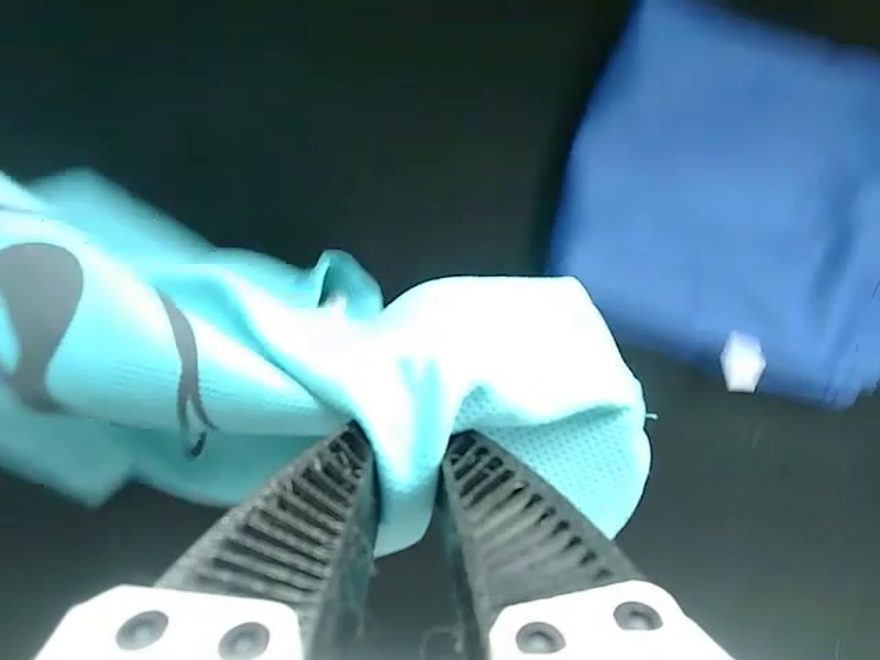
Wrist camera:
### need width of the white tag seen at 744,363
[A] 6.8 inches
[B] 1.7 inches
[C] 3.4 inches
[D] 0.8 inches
[D] 0.8 inches

